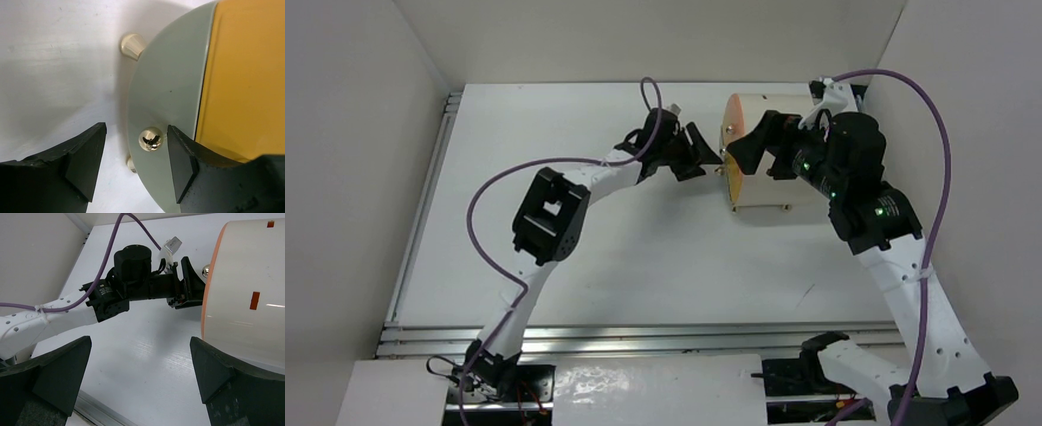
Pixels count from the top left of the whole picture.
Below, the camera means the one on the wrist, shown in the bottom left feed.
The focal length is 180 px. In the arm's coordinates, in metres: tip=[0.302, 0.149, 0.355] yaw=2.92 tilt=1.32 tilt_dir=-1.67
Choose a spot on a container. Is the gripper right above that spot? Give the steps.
Container: pixel (249, 293)
Spot straight below the gripper: (206, 376)
Error right in the image ≈ 0.102 m
Error up in the image ≈ 0.072 m
Image right, in the arm's axes = (cos(yaw), sin(yaw)) = (cos(2.92), sin(2.92)) = (-0.976, 0.220)
Image up, in the arm's axes = (-sin(yaw), cos(yaw)) = (-0.220, -0.976)
Move = error right × image right + error up × image up = 0.102 × (-0.976, 0.220) + 0.072 × (-0.220, -0.976) = (-0.115, -0.048) m
Goal = tip + move = (0.302, 0.149) + (-0.115, -0.048) = (0.187, 0.101) m
Distance to move = √((-0.115)² + (-0.048)²) = 0.125 m
Lined up (within 0.02 m)? 0.125 ≥ 0.02, so no
